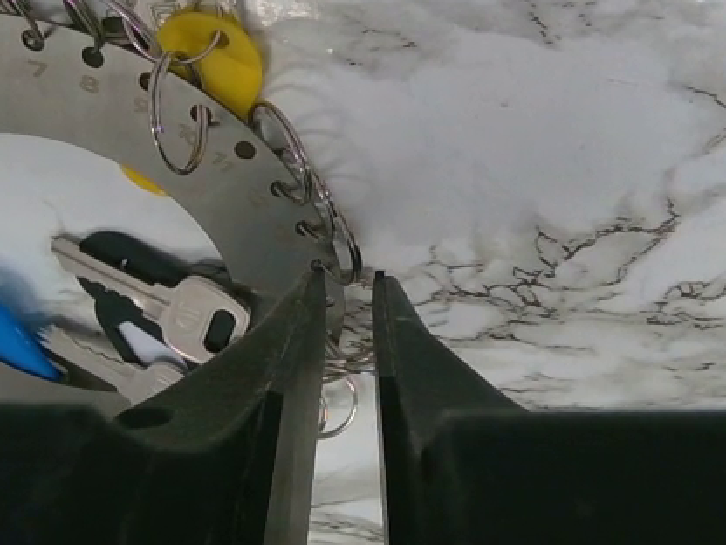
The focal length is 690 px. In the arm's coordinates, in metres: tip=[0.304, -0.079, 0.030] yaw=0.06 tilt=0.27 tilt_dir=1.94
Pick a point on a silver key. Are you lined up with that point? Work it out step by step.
Silver key: at (185, 310)
Where the gripper would land: (357, 244)
Gap right in the picture: about -0.042 m
Gap up in the picture: about -0.019 m
Picture right, in the arm's axes = (cos(yaw), sin(yaw)) = (cos(0.06), sin(0.06)) = (0.998, 0.060)
Picture up, in the arm's axes = (-sin(yaw), cos(yaw)) = (-0.060, 0.998)
Move = gap right * picture right + gap up * picture up = -0.042 * (0.998, 0.060) + (-0.019) * (-0.060, 0.998) = (-0.041, -0.021) m
New position = tip + move = (0.304, -0.079) + (-0.041, -0.021) = (0.263, -0.100) m
Distance to move = sqrt((-0.041)^2 + (-0.021)^2) = 0.046 m
Lined up (within 0.02 m)? 0.046 >= 0.02, so no
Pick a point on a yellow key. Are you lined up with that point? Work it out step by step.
Yellow key: at (231, 72)
Where the gripper would land: (357, 244)
Gap right in the picture: about -0.023 m
Gap up in the picture: about 0.044 m
Picture right, in the arm's axes = (cos(yaw), sin(yaw)) = (cos(0.06), sin(0.06)) = (0.998, 0.060)
Picture up, in the arm's axes = (-sin(yaw), cos(yaw)) = (-0.060, 0.998)
Move = gap right * picture right + gap up * picture up = -0.023 * (0.998, 0.060) + 0.044 * (-0.060, 0.998) = (-0.026, 0.043) m
New position = tip + move = (0.304, -0.079) + (-0.026, 0.043) = (0.278, -0.036) m
Distance to move = sqrt((-0.026)^2 + 0.043^2) = 0.050 m
Lined up (within 0.02 m)? 0.050 >= 0.02, so no
